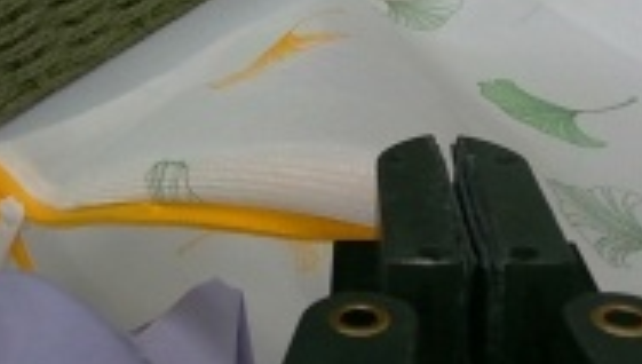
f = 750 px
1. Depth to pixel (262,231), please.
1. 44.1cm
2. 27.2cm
2
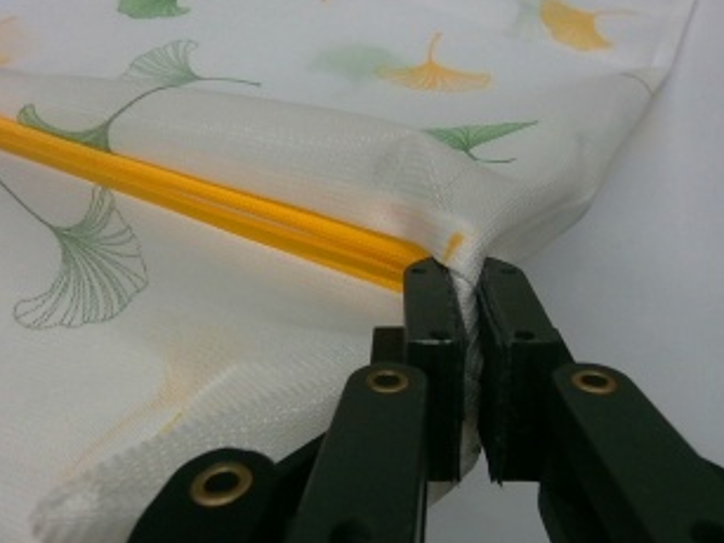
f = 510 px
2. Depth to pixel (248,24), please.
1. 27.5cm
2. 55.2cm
1
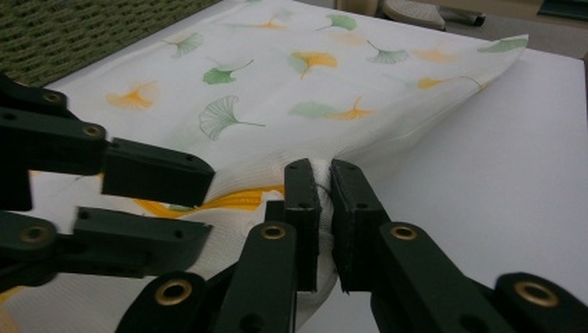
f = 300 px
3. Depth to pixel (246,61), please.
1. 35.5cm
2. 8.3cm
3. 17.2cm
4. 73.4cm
1
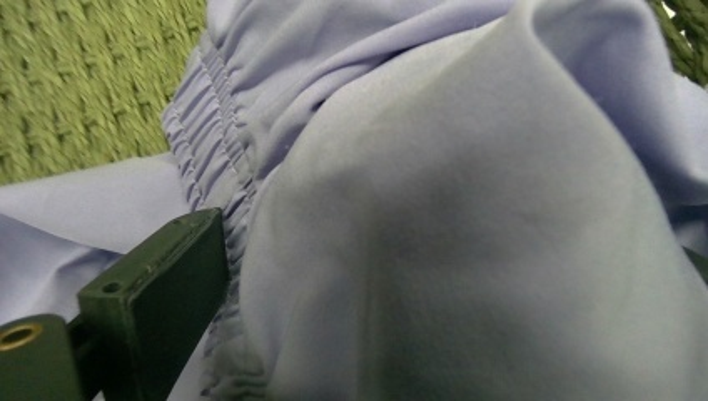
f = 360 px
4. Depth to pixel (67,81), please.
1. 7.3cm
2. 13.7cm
2
